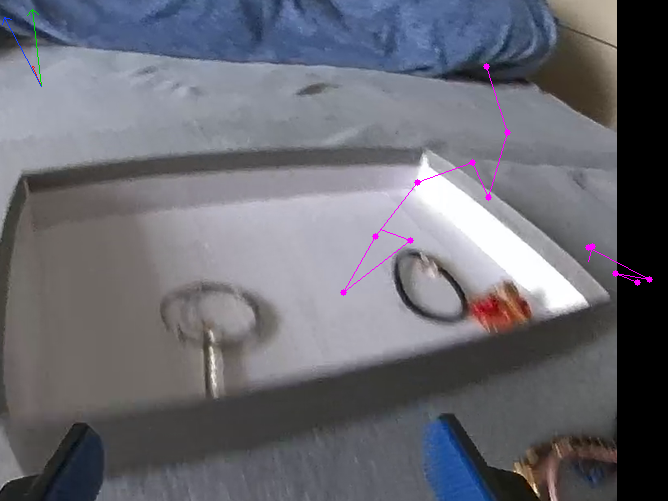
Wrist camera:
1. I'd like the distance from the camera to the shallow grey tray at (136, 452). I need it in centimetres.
14.9
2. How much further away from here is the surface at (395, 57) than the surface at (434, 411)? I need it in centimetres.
73.0
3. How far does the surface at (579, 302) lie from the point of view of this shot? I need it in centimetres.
25.9
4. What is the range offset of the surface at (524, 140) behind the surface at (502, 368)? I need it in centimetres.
41.6
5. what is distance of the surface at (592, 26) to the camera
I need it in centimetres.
140.8
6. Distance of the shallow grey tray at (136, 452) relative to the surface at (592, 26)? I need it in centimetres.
184.5
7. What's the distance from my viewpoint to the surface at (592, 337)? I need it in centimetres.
27.2
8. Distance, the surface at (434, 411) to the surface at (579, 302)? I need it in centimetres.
12.3
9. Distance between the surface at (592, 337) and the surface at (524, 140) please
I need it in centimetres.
43.7
